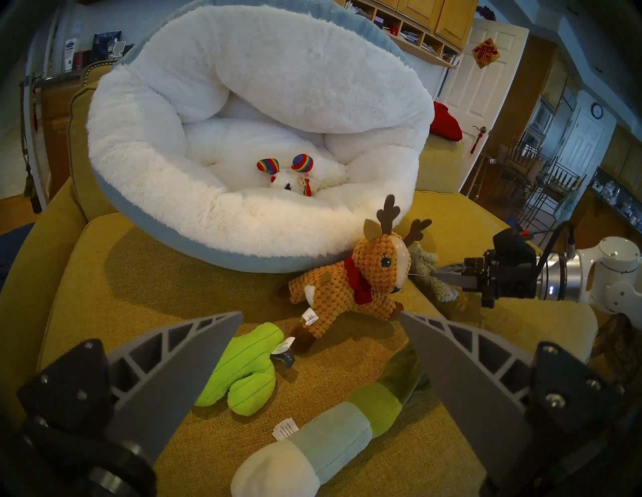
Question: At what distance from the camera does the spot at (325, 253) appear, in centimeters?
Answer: 30 centimeters.

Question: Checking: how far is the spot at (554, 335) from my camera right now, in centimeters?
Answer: 39 centimeters.

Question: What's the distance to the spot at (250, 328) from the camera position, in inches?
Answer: 11 inches.

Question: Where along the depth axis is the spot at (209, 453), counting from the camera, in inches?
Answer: 7 inches.

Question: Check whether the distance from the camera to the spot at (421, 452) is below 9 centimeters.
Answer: No.

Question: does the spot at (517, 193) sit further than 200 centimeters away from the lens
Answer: Yes.

